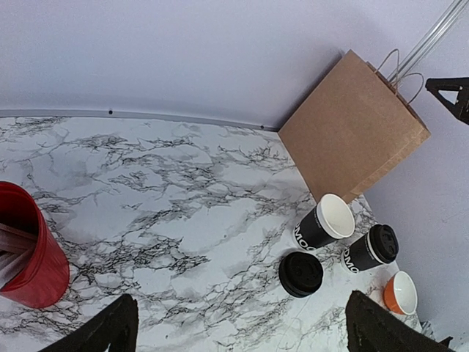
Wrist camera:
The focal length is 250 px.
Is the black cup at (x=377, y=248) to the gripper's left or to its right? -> Right, no doubt.
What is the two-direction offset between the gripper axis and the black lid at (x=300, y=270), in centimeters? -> Aligning the claw with the black lid at (x=300, y=270) in gripper coordinates takes 11.0 centimeters right and 23.5 centimeters down.
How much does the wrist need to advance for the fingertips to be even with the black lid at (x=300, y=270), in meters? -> About 0.251 meters along the axis.
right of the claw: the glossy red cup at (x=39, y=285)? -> no
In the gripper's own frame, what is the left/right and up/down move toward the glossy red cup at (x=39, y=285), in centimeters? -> The gripper should go 20.5 centimeters left and 8.6 centimeters down.
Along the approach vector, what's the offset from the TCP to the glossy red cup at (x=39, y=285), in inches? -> Roughly 2.3 inches.
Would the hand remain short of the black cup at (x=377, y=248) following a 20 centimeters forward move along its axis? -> yes
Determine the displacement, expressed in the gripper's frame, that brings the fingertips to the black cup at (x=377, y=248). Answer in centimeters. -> Measured from the fingertips in the gripper's frame, the black cup at (x=377, y=248) lies 27.1 centimeters right, 21.2 centimeters down and 26.9 centimeters forward.
